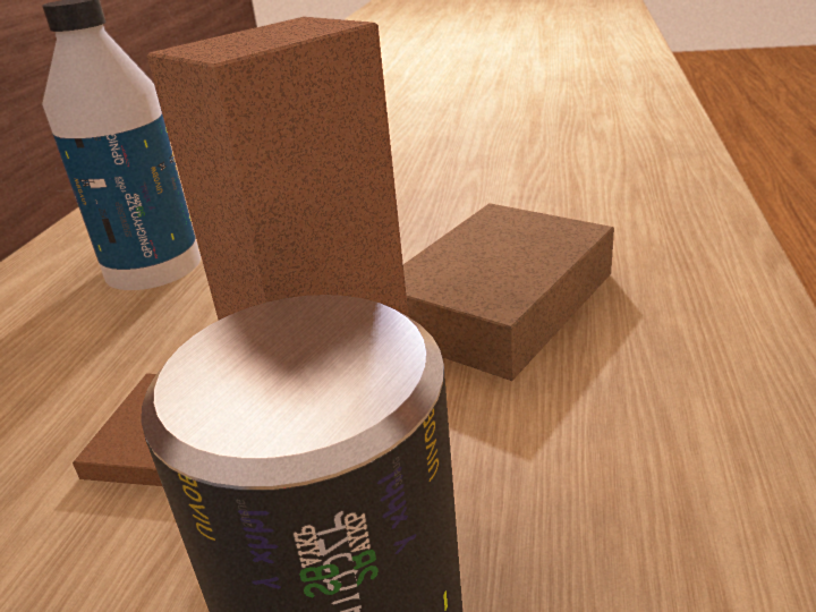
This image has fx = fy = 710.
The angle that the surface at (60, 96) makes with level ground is 61°.
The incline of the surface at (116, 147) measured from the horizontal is 90°.
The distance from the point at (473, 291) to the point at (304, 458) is 21.5 cm.
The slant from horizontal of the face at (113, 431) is 0°.
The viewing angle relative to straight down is 59°.
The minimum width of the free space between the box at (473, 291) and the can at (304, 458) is 10.8 cm.
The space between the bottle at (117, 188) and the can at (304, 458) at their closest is 25.3 cm.
